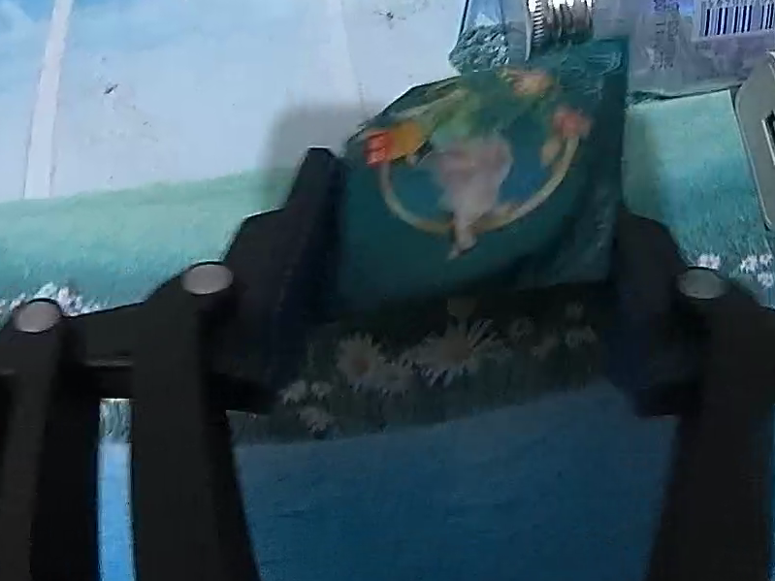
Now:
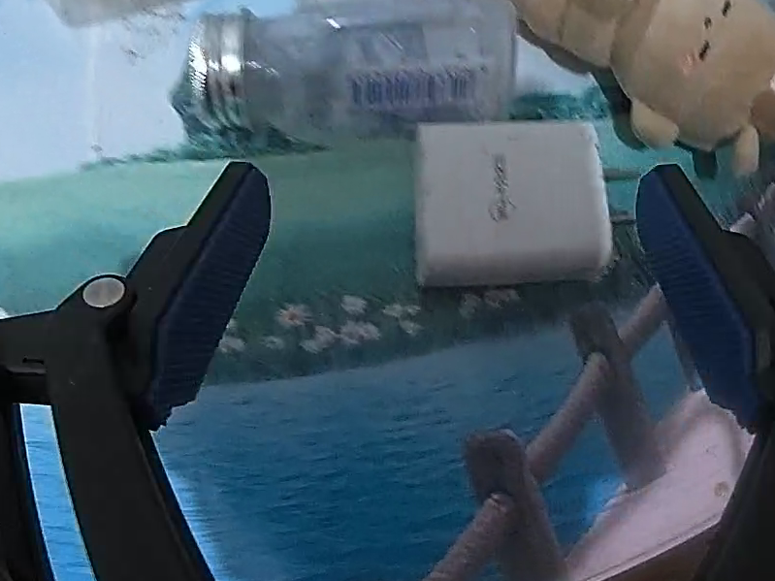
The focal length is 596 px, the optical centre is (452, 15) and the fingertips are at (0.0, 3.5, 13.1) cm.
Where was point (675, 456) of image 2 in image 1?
out of view
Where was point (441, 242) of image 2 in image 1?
out of view
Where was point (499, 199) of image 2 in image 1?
out of view
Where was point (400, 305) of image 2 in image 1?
[754, 256]
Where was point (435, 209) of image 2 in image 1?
out of view
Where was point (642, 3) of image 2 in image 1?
out of view
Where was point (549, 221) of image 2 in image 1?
out of view
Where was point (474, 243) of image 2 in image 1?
out of view
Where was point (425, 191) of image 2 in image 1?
out of view
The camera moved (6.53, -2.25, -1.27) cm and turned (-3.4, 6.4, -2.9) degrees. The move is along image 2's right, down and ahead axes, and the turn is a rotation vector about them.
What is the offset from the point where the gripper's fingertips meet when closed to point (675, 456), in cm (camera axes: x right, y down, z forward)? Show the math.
In image 1: out of view, so can't triangulate
Depth ≈ 11.8 cm
Right of the camera ≈ 5.9 cm
Down from the camera ≈ 11.7 cm
Offset = (right, down, depth) - fingertips = (5.9, 11.7, 11.8) - (0.0, 3.5, 13.1) = (5.9, 8.2, -1.3) cm
Between the fingers? no
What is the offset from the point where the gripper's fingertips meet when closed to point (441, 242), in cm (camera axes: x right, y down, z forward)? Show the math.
In image 1: out of view, so can't triangulate
Depth ≈ 12.4 cm
Right of the camera ≈ -0.2 cm
Down from the camera ≈ 5.0 cm
Offset = (right, down, depth) - fingertips = (-0.2, 5.0, 12.4) - (0.0, 3.5, 13.1) = (-0.2, 1.5, -0.7) cm
Between the fingers? maybe
